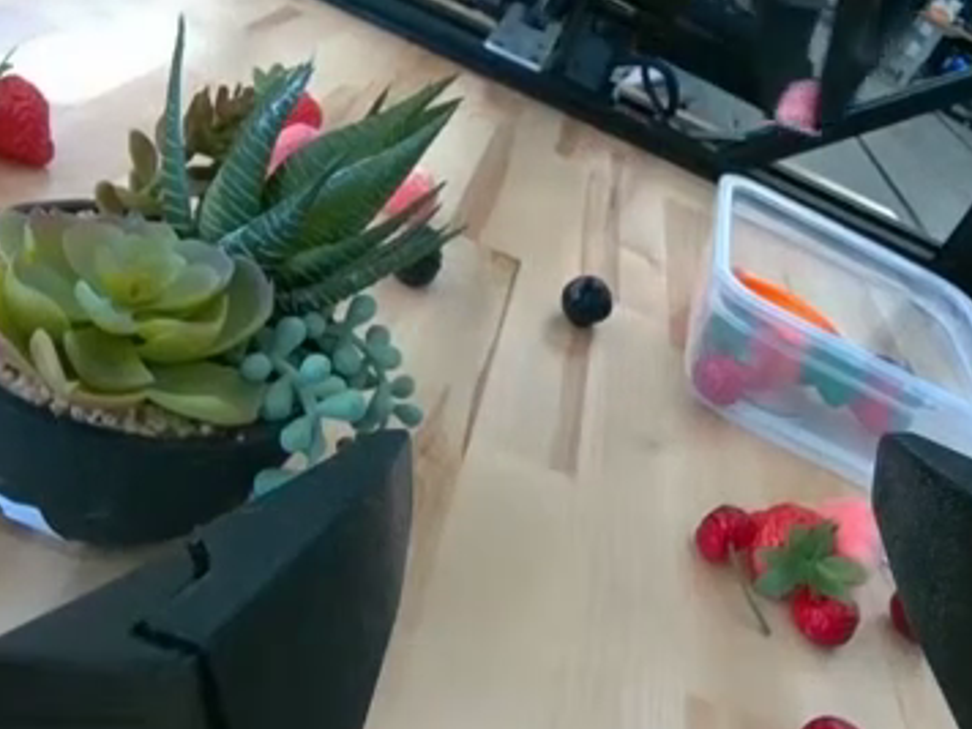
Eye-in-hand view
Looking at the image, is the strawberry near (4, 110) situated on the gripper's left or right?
Left
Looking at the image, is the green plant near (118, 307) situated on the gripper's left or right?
Left
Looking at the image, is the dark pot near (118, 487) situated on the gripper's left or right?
Left
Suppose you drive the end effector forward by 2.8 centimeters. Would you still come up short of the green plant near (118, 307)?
Yep
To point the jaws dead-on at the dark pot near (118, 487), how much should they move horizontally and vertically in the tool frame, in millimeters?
106 millimeters to the left, then 43 millimeters down
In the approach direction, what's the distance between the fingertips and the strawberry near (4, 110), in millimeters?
238 millimeters
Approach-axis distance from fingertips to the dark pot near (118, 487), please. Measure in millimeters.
66 millimeters
